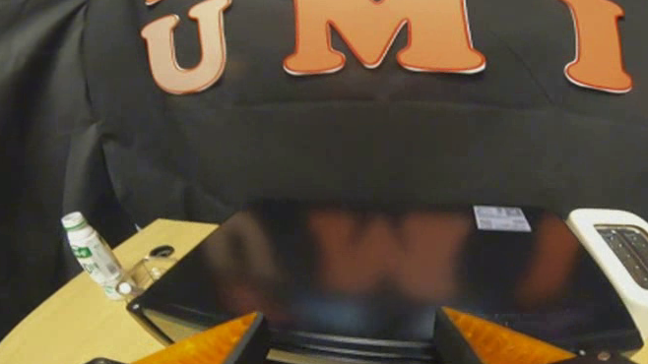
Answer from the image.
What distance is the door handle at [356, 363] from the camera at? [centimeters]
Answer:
Estimated at 15cm.
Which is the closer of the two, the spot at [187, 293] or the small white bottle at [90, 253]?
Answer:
The spot at [187, 293] is closest.
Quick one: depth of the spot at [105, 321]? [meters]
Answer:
It's 0.40m away.
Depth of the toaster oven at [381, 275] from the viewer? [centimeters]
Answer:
About 23cm.
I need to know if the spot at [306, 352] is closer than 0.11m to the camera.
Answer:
Nope.
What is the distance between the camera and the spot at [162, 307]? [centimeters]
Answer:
Its depth is about 20cm.
